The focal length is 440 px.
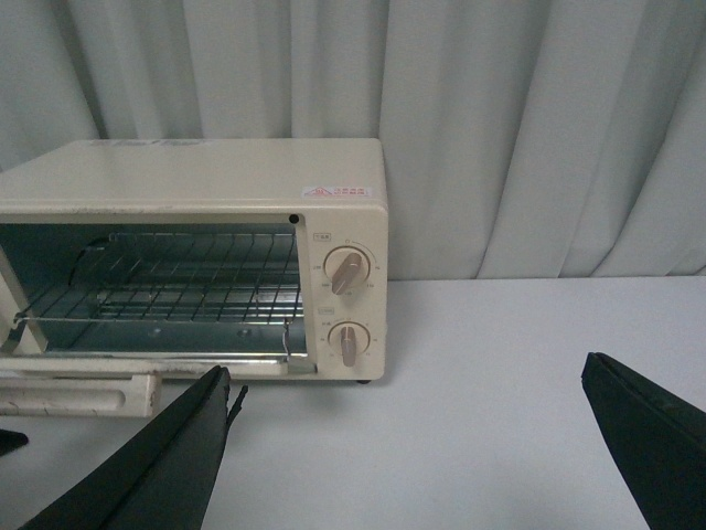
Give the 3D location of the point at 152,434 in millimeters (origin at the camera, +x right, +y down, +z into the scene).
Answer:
(-35, 29, 76)

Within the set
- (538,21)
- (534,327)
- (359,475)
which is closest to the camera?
(359,475)

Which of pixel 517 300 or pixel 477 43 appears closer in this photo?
pixel 477 43

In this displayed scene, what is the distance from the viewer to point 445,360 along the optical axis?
0.488 metres

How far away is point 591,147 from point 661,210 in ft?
0.488

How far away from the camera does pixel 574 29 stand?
417mm

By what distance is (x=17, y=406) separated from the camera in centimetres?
26.9

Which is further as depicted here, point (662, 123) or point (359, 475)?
point (662, 123)

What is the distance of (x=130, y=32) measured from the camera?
432 millimetres

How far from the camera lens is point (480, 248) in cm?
59.3

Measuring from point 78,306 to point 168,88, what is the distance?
0.254m

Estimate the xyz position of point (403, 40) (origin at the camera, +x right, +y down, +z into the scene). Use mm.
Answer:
(50, -230, 436)

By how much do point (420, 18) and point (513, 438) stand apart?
0.408 metres

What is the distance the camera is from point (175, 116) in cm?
49.8

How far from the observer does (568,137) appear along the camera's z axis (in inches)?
18.76

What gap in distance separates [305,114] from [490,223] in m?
0.270

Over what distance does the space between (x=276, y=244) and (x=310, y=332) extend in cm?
19.3

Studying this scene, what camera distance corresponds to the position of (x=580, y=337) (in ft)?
1.713

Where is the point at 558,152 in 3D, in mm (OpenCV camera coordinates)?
(229, -131, 488)

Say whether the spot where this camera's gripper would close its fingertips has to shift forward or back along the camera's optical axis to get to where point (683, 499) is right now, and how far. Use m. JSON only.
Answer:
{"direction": "back", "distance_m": 0.026}

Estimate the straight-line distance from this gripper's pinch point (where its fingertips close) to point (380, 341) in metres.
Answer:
0.296

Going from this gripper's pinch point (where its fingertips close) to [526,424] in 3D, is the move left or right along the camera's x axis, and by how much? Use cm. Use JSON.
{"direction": "right", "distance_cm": 15.5}

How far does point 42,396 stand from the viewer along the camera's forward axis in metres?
0.271

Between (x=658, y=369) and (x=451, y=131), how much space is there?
34.7 centimetres

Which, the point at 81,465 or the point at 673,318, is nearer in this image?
the point at 81,465

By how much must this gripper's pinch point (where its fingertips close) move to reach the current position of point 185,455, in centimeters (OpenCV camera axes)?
(-3.8, 1.1, -2.1)

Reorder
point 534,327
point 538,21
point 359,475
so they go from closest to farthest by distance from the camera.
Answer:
1. point 359,475
2. point 538,21
3. point 534,327
